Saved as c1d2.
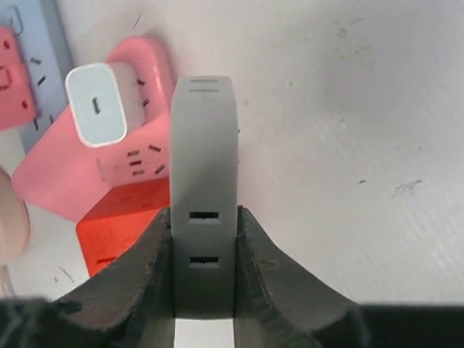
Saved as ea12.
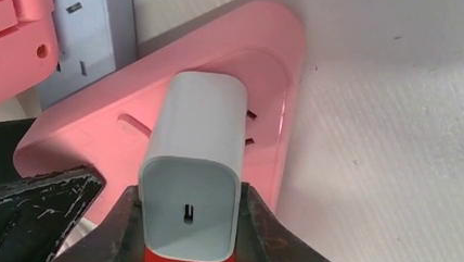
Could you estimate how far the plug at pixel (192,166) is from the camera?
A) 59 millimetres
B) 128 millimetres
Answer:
B)
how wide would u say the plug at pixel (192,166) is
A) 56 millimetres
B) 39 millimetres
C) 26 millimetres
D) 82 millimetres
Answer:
C)
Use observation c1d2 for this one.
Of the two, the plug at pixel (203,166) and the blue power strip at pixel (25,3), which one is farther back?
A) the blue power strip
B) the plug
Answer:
A)
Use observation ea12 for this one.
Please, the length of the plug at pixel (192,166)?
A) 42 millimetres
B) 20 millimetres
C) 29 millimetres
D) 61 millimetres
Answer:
D)
